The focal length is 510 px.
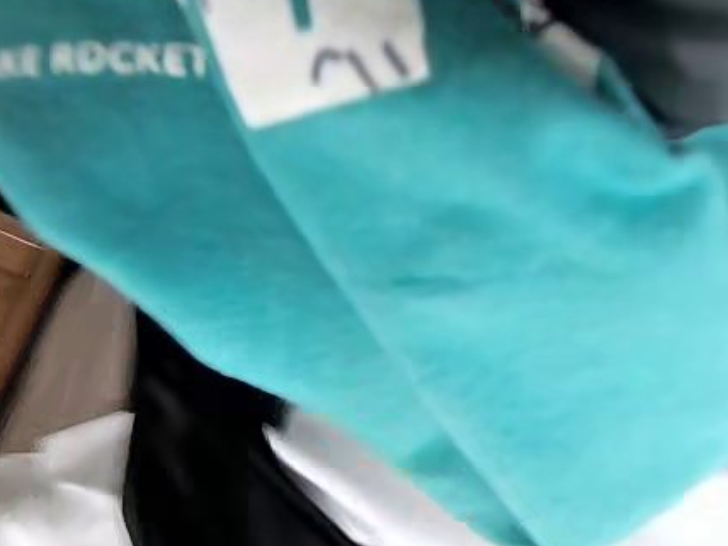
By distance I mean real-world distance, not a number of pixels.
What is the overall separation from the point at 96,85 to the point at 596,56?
0.070 meters

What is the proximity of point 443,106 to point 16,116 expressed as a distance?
0.062 meters

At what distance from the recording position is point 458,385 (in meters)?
0.082

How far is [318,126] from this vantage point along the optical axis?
65 mm

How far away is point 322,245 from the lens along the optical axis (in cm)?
7.3

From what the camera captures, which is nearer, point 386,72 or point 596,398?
point 386,72

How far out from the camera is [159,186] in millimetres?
79

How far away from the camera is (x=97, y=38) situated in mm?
76

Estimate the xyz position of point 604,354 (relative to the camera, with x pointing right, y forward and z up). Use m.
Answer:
(0.038, 0.079, -0.013)

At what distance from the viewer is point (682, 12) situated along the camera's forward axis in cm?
5.6

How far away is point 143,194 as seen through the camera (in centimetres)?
8.0

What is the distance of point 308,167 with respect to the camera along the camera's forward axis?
6.8cm

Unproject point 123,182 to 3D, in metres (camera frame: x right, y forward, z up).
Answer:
(-0.035, 0.080, 0.013)

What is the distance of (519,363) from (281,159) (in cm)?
4.7

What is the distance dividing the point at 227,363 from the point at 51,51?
52 millimetres

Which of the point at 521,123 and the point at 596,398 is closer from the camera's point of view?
the point at 521,123

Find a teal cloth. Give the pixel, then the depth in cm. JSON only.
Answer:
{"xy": [548, 308], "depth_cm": 7.5}
